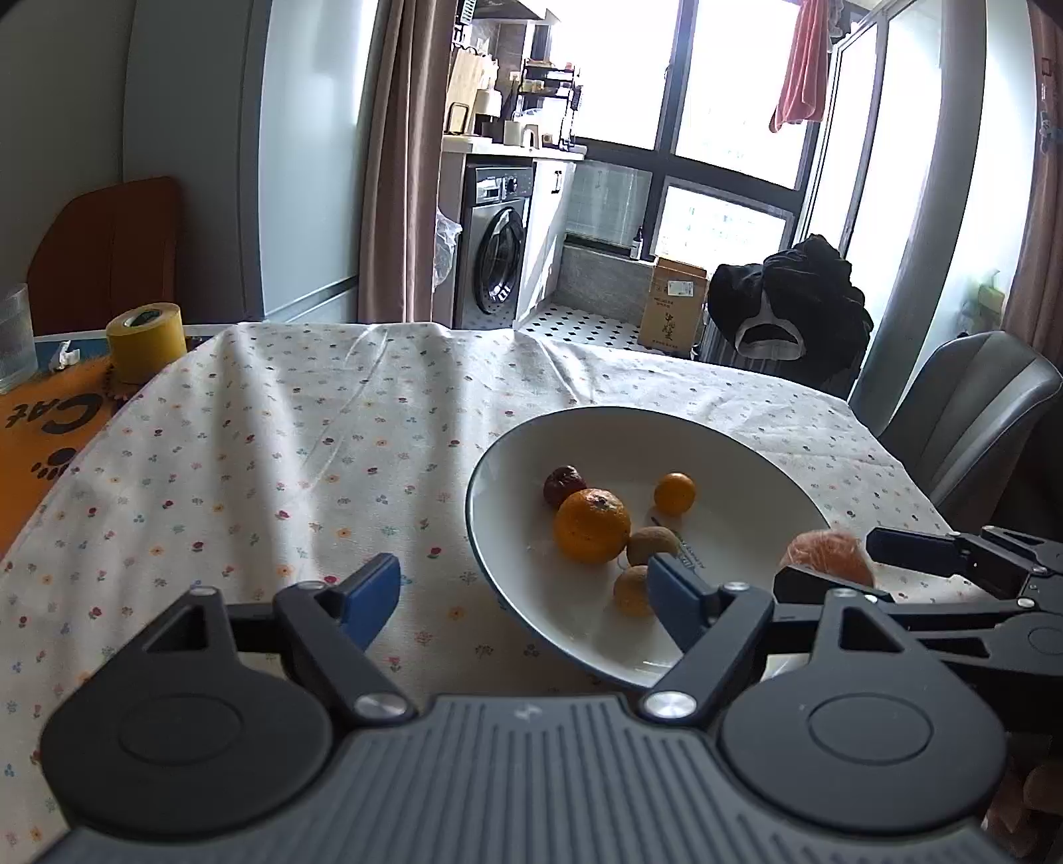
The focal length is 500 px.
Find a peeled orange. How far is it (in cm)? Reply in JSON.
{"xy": [831, 557], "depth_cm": 17.5}
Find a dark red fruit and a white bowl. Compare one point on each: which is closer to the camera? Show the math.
Dark red fruit: at (566, 483), depth ≈ 26.7 cm
White bowl: at (598, 438), depth ≈ 30.6 cm
Depths: 26.7 < 30.6
Closer: dark red fruit
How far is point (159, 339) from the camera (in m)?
0.34
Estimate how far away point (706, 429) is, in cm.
31.4
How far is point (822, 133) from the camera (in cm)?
177.2
